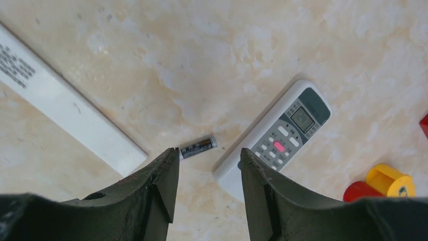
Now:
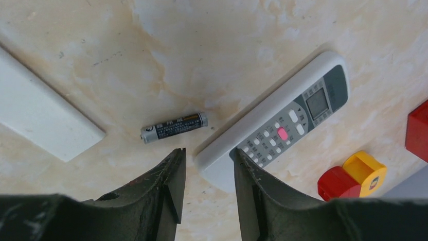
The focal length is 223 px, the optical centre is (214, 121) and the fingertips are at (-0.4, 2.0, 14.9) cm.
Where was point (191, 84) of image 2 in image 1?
[201, 117]
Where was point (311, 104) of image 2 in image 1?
[297, 120]
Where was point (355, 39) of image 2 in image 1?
[323, 68]
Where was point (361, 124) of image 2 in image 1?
[366, 136]
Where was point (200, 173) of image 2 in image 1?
[220, 186]
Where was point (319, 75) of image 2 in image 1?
[294, 97]
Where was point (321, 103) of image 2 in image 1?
[306, 118]
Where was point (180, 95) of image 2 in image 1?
[194, 125]
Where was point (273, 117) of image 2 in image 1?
[266, 133]
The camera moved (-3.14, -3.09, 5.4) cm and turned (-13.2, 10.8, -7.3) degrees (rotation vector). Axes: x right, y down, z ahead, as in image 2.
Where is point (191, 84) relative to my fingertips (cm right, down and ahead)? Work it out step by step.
Same point in image 1: (201, 117)
Lens distortion: small
Corrected for the turn = (201, 117) rotated by (13.2, -10.8, 7.3) degrees = (161, 59)
Disparity in x = 161 − 191 = -30 px
Pixels from centre = 161 − 214 = -53 px
Depth = (focal length × move right − pixels from centre × move ahead) ÷ disparity = (223 × (-3.14) − (-53) × 5.4) ÷ (-30) = (-700.22 − (-286.2)) ÷ (-30) = -414.02 ÷ (-30) = 13.8 cm
Right of the camera = (x − centre x) × depth ÷ focal length = (191 − 214) × 13.8 ÷ 223 = -1.4 cm
Down from the camera = (y − centre y) × depth ÷ focal length = (84 − 121) × 13.8 ÷ 223 = -2.3 cm
From the fingertips = (right, down, depth) − fingertips = (-1.4, -2.3, 13.8) − (-0.4, 2.0, 14.9) = (-1.0, -4.3, -1.1) cm
If I closed now, would that point be between the fingertips? no
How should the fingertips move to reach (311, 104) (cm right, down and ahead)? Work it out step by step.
Same point in image 1: (297, 120)
Lens distortion: small
Corrected for the turn = (297, 120) rotated by (13.2, -10.8, 7.3) degrees = (256, 77)
Disparity in x = 256 − 311 = -55 px
Pixels from centre = 256 − 214 = 42 px
Depth = (focal length × move right − pixels from centre × move ahead) ÷ disparity = (223 × (-3.14) − 42 × 5.4) ÷ (-55) = (-700.22 − 226.8) ÷ (-55) = -927.02 ÷ (-55) = 16.9 cm
Right of the camera = (x − centre x) × depth ÷ focal length = (311 − 214) × 16.9 ÷ 223 = 7.4 cm
Down from the camera = (y − centre y) × depth ÷ focal length = (104 − 121) × 16.9 ÷ 223 = -1.3 cm
From the fingertips = (right, down, depth) − fingertips = (7.4, -1.3, 16.9) − (-0.4, 2.0, 14.9) = (7.8, -3.3, 2.0) cm
If I closed now, would that point be between the fingertips? no
